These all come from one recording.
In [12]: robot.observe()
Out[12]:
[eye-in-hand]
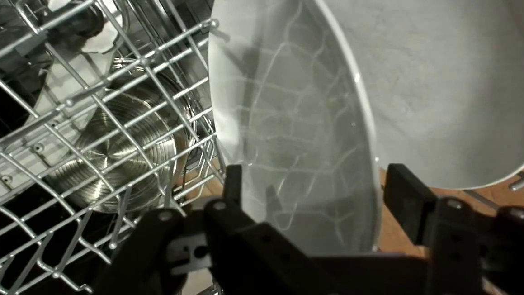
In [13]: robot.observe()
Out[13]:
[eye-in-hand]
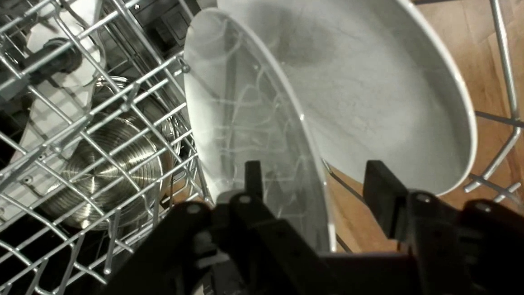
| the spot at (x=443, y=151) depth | 175mm |
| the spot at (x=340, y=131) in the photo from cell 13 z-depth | 255mm |
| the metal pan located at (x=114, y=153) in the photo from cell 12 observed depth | 475mm |
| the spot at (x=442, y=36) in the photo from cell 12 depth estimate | 152mm |
